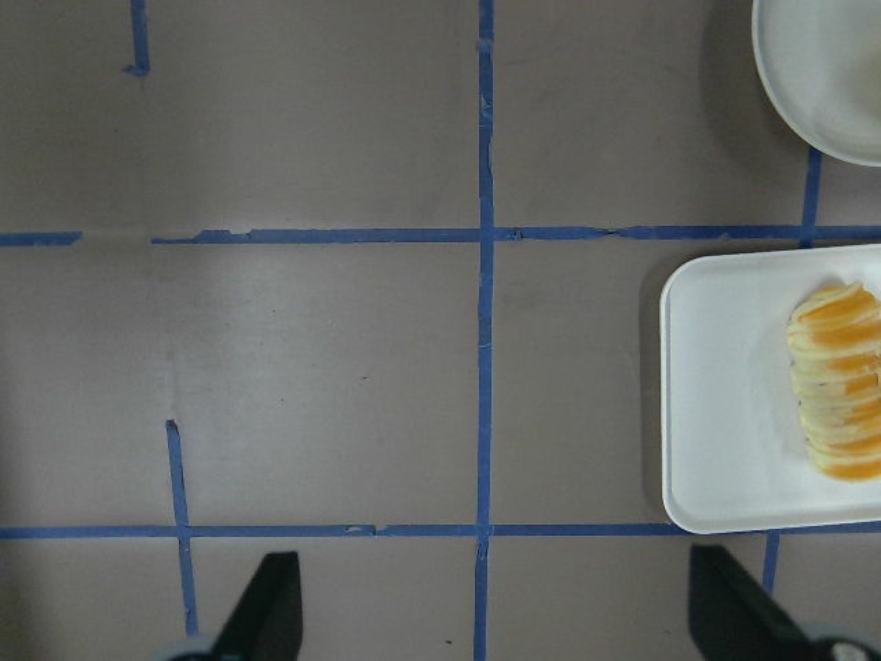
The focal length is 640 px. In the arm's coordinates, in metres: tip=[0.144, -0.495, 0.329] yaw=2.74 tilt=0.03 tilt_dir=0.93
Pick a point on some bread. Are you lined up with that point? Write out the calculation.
Bread: at (833, 333)
Spot straight below the gripper: (462, 345)
Offset right in the picture ~ 0.259 m
Offset up in the picture ~ 0.008 m
Picture right, in the arm's axes = (cos(yaw), sin(yaw)) = (cos(2.74), sin(2.74)) = (-0.920, 0.391)
Picture up, in the arm's axes = (-sin(yaw), cos(yaw)) = (-0.391, -0.920)
Move = offset right * picture right + offset up * picture up = 0.259 * (-0.920, 0.391) + 0.008 * (-0.391, -0.920) = (-0.241, 0.094) m
New position = tip + move = (0.144, -0.495) + (-0.241, 0.094) = (-0.097, -0.401) m
Length of the move = sqrt((-0.241)**2 + 0.094**2) = 0.259 m
Lined up (within 0.02 m)? 0.259 >= 0.02, so no
